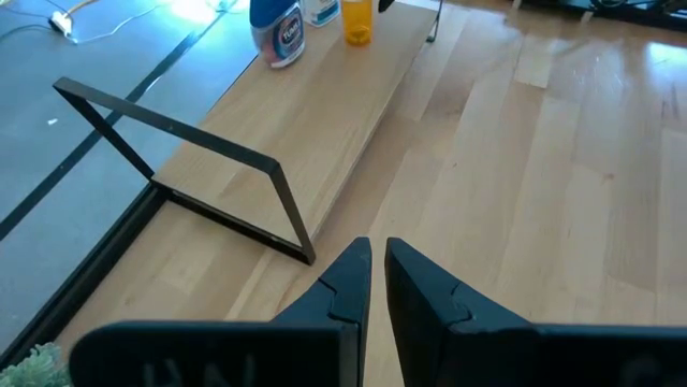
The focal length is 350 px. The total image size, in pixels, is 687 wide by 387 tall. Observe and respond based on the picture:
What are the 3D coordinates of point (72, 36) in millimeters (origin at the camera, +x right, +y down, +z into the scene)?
(-1718, -1010, 2155)

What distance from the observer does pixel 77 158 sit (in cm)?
158.0

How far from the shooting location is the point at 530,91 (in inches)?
19.36

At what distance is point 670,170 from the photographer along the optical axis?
40.8 cm

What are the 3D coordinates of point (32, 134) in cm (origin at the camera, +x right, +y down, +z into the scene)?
(-154.0, -30.6, 168.8)

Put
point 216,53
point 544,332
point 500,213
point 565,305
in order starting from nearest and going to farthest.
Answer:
point 544,332
point 565,305
point 500,213
point 216,53

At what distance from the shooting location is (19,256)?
1.324 metres

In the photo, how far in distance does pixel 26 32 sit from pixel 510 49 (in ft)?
9.596

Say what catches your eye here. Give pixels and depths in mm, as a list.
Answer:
- shelf (321, 118): 423 mm

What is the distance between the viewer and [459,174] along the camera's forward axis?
0.427 m

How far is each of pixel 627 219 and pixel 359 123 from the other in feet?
1.043

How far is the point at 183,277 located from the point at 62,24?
2.720m

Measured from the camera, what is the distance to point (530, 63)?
0.524 meters

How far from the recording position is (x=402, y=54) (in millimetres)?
475

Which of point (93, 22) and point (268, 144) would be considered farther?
point (93, 22)

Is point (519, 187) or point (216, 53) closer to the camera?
point (519, 187)

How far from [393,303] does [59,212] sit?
1794 millimetres

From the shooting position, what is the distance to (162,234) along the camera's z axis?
16.05 inches
